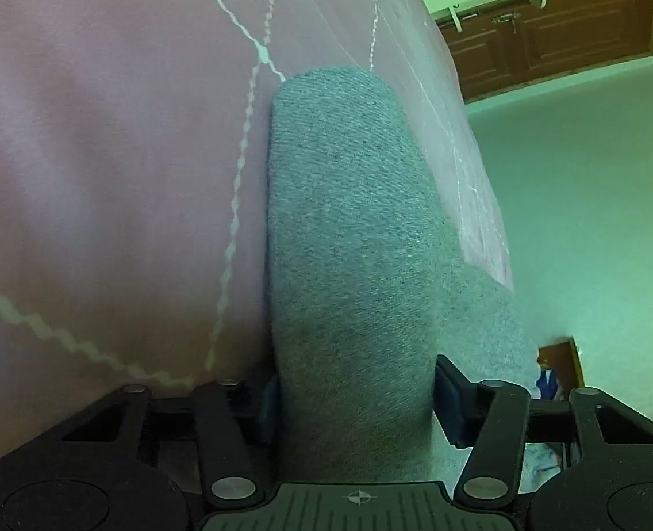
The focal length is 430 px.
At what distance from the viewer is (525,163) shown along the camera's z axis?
2722mm

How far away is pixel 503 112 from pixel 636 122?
3.376 feet

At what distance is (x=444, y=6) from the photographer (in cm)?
176.0

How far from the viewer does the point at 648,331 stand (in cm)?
207.2

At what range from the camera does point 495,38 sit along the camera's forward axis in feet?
7.730

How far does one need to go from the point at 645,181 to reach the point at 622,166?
0.627ft

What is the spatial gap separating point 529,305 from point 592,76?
6.034ft

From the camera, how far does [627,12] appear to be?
6.495ft

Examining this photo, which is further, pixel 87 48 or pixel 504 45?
pixel 504 45

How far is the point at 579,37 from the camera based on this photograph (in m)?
2.264

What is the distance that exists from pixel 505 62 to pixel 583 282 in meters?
1.571

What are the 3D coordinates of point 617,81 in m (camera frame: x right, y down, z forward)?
(2.160, -1.401, 2.491)

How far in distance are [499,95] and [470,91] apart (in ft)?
0.831

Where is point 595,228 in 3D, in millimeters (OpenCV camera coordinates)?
(1717, -245, 2385)

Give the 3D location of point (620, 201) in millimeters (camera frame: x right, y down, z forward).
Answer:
(1911, -430, 2331)

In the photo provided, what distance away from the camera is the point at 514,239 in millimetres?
2638

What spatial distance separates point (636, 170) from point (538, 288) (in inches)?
43.13

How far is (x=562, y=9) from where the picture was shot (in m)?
2.066

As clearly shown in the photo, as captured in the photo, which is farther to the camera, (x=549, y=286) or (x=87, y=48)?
(x=549, y=286)

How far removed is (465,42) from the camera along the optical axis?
2.399 m
